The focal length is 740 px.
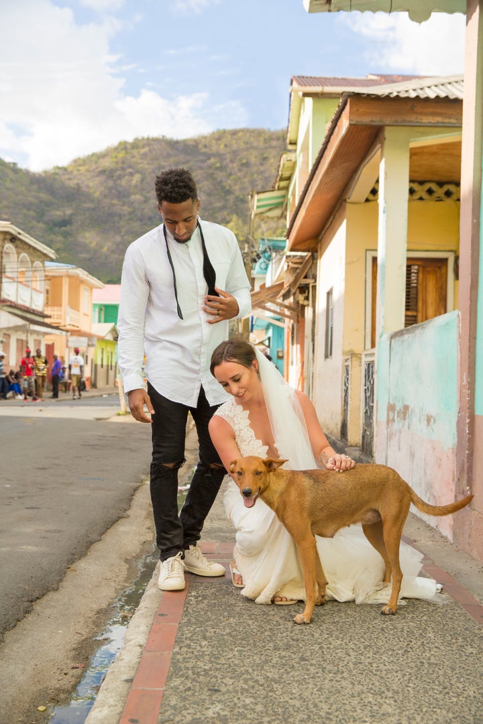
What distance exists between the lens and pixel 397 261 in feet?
24.9

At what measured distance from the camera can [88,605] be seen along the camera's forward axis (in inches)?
161

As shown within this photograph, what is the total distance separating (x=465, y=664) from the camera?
2898 millimetres

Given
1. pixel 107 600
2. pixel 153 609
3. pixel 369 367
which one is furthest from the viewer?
pixel 369 367

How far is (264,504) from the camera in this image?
3.79 metres

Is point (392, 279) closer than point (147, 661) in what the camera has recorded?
No

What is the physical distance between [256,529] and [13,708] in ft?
4.54

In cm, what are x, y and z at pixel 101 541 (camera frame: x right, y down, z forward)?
(-103, 133, 548)

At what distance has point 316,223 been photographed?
42.4 ft

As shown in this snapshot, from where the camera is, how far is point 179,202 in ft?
12.1

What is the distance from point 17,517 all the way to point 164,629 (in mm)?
3147

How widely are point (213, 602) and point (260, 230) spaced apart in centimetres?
6736

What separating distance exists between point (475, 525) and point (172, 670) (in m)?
2.61

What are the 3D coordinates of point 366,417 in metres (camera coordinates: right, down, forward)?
(1.44, 0.65, 8.57)

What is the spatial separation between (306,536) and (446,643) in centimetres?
74

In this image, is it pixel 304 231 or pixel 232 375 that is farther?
pixel 304 231

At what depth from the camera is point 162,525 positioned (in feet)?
12.9

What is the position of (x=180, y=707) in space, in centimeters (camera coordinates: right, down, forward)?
(-20, 115, 247)

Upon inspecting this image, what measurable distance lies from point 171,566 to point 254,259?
29.1 metres

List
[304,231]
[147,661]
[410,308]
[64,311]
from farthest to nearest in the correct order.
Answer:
[64,311] → [304,231] → [410,308] → [147,661]

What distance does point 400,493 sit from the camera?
3535 mm

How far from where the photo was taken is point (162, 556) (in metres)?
3.96
